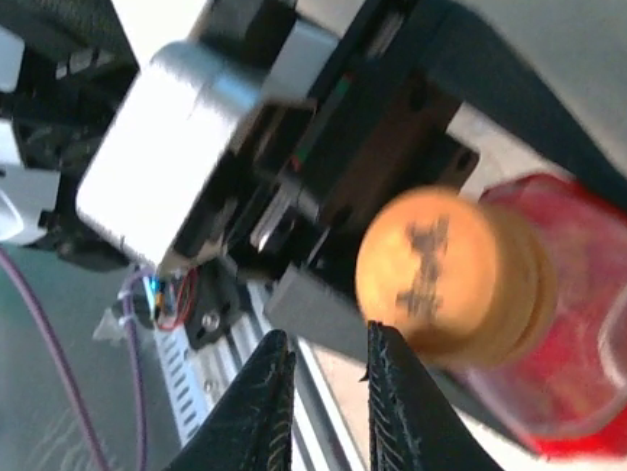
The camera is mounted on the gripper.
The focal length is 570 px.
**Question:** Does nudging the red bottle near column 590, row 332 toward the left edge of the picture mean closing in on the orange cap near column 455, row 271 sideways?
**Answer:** yes

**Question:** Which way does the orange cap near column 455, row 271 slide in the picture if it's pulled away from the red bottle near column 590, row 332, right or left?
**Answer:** left

